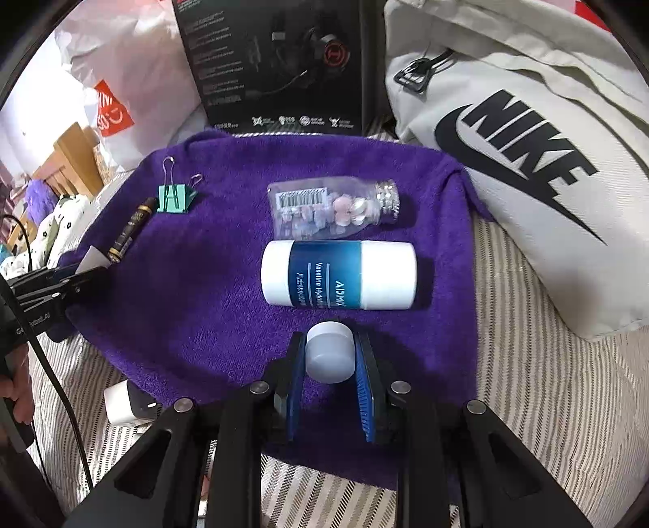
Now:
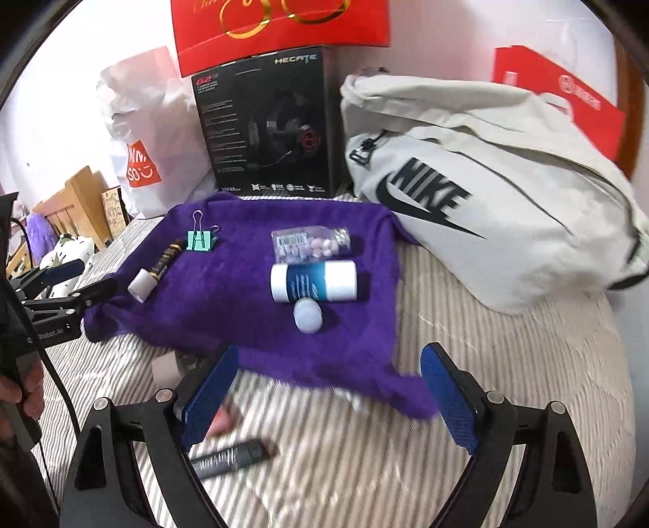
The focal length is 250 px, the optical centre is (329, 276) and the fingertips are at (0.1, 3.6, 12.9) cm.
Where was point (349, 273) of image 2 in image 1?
[404, 265]
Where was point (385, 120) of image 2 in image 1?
[453, 34]
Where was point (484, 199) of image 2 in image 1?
[612, 184]
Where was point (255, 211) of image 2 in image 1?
[251, 152]
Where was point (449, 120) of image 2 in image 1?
[548, 55]
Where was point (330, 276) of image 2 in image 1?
[369, 268]
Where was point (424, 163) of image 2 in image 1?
[522, 101]
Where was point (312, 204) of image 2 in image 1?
[335, 141]
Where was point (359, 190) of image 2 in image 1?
[405, 128]
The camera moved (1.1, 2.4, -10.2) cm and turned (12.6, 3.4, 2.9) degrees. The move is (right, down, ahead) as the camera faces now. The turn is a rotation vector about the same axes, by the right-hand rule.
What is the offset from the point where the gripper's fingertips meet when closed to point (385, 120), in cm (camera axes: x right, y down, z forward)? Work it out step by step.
In image 1: (453, 34)
Lens distortion: too large to triangulate
Estimated depth: about 24.8 cm
Right of the camera: about 6.6 cm
Down from the camera: about -18.4 cm
From the fingertips = (right, down, depth) - fingertips = (6.6, -18.4, 24.8) - (0.1, 3.6, 12.9) = (6.5, -22.0, 11.9) cm
Would the fingertips close on that exact spot? no
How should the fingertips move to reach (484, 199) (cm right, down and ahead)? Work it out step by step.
In image 1: (612, 184)
Lens distortion: too large to triangulate
Estimated depth: about 17.5 cm
Right of the camera: about 13.1 cm
Down from the camera: about -6.5 cm
From the fingertips = (right, down, depth) - fingertips = (13.1, -6.5, 17.5) - (0.1, 3.6, 12.9) = (13.0, -10.1, 4.6) cm
Would the fingertips close on that exact spot? no
